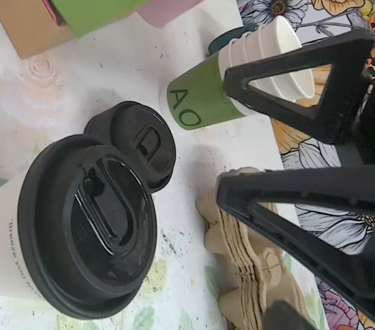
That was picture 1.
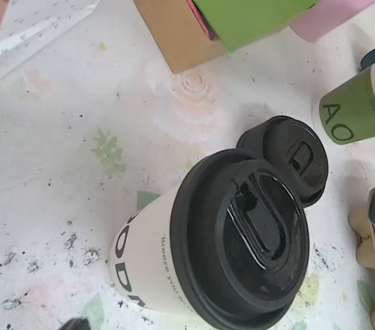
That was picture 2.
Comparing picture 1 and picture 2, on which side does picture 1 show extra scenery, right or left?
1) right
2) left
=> 1
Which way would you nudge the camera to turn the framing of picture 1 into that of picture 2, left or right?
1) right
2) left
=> 2
